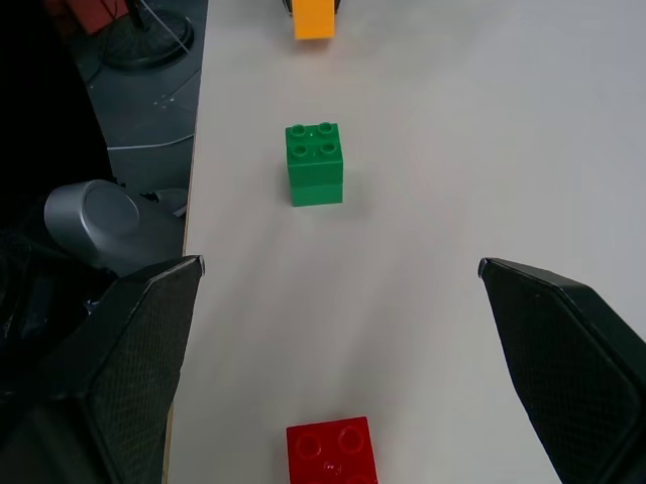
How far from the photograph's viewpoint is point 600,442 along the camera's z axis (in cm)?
6.1

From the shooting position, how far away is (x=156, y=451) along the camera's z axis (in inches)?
2.78

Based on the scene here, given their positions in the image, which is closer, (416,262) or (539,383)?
(539,383)

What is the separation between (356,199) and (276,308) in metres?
0.082

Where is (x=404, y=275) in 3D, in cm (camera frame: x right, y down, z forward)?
(4.5, 1.8, 21.0)

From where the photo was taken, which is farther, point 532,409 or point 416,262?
point 416,262

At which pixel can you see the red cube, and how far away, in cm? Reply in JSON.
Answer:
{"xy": [332, 452], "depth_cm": 13.5}

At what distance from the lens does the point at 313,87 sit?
29.6 centimetres

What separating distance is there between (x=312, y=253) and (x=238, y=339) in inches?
2.33

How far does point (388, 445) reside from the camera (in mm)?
162

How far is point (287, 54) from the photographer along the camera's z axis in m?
0.319

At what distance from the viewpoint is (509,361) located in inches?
3.52

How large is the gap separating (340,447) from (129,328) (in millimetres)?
98

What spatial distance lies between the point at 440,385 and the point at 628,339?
123mm

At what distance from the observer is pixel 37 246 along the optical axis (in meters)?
0.335

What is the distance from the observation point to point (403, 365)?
182 mm

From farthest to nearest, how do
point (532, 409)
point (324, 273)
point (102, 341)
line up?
1. point (324, 273)
2. point (532, 409)
3. point (102, 341)

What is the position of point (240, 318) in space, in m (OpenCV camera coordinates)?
(-0.038, 0.038, 0.196)
